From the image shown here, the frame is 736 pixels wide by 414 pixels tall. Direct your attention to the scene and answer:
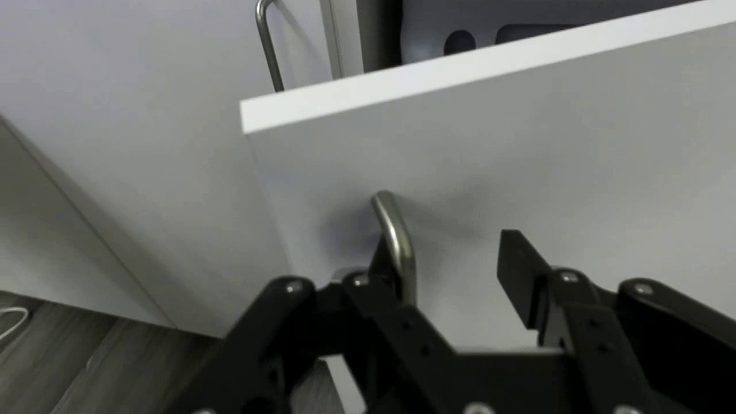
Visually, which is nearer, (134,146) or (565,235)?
(565,235)

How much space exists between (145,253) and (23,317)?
0.57m

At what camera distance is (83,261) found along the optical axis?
0.81 m

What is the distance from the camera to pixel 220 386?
8.3 cm

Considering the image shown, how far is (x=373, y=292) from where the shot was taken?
117 mm

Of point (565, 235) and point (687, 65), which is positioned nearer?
point (687, 65)

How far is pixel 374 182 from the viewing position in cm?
13.5

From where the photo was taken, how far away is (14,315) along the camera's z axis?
1.03 m

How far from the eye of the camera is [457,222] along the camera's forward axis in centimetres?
15.6

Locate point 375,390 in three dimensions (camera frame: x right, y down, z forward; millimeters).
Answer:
(1, 43, 100)

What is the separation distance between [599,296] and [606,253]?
0.08 meters

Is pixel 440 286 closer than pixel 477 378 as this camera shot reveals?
No

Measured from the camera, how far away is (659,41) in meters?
0.13

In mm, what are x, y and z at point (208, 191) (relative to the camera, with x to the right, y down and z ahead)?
(-213, -21, 551)

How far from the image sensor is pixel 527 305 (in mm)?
138

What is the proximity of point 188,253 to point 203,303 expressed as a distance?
182mm

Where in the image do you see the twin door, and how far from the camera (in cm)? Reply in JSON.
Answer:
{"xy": [149, 149], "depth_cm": 51.7}

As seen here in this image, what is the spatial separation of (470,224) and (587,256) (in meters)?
0.07
